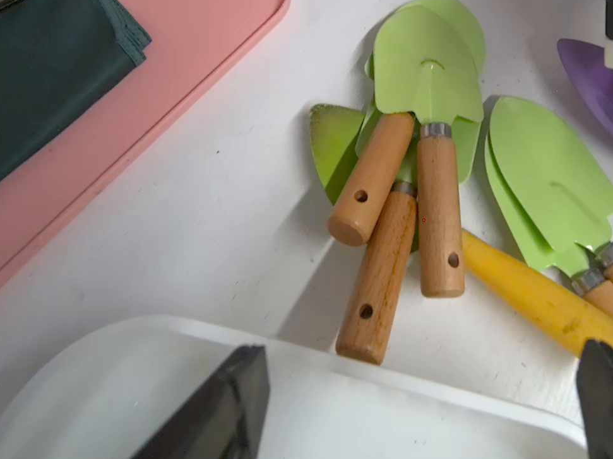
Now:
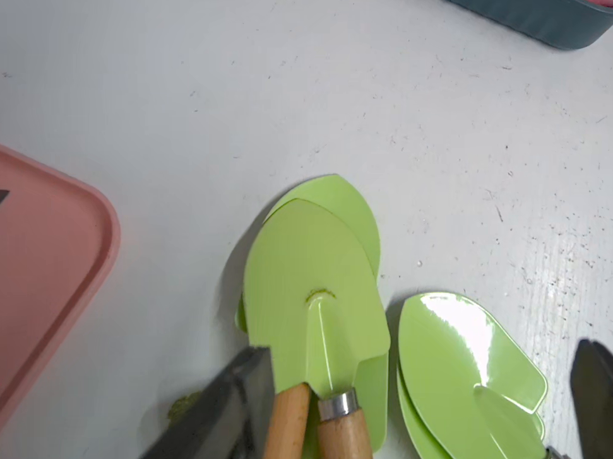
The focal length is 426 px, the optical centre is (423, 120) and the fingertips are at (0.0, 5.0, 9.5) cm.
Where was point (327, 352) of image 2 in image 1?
[431, 99]
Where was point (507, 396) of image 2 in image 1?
[581, 196]
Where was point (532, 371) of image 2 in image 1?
[609, 186]
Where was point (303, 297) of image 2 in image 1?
[418, 61]
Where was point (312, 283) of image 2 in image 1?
[426, 54]
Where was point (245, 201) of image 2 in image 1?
[380, 3]
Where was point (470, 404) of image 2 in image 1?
[546, 188]
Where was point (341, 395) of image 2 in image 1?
[439, 124]
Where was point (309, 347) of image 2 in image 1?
[419, 92]
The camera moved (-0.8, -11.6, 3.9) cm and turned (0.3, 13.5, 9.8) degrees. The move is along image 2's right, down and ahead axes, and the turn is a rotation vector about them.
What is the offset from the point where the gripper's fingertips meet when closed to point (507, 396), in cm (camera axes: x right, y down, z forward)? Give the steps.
Match in image 1: (581, 196)
Lens distortion: small
Without the rotation = (581, 196) rotated by (-0.3, -13.5, -9.8) degrees = (485, 176)
Parallax in y = 176 - 396 = -220 px
Pixels from centre = 176 - 120 = 56 px
Depth = (focal length × move down - pixels from centre × move ahead) / parallax = (426 × (-11.6) - 56 × 3.9) / (-220) = (-4941.6 - 218.4) / (-220) = -5160 / (-220) = 23.5 cm
Right of the camera ≈ 4.7 cm
Down from the camera ≈ 14.3 cm
Offset = (right, down, depth) - fingertips = (4.7, 14.3, 23.5) - (0.0, 5.0, 9.5) = (4.7, 9.3, 14.0) cm
Would closing now pinch that exact spot? no
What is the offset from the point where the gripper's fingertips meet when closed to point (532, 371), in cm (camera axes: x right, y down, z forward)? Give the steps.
Match in image 1: (609, 186)
Lens distortion: small
Without the rotation = (609, 186) rotated by (-0.3, -13.5, -9.8) degrees = (507, 161)
Parallax in y = 161 - 371 = -210 px
Pixels from centre = 161 - 120 = 41 px
Depth = (focal length × move down - pixels from centre × move ahead) / parallax = (426 × (-11.6) - 41 × 3.9) / (-210) = (-4941.6 - 159.9) / (-210) = -5101.5 / (-210) = 24.3 cm
Right of the camera ≈ 6.2 cm
Down from the camera ≈ 13.5 cm
Offset = (right, down, depth) - fingertips = (6.2, 13.5, 24.3) - (0.0, 5.0, 9.5) = (6.2, 8.5, 14.8) cm
Would closing now pinch that exact spot? no
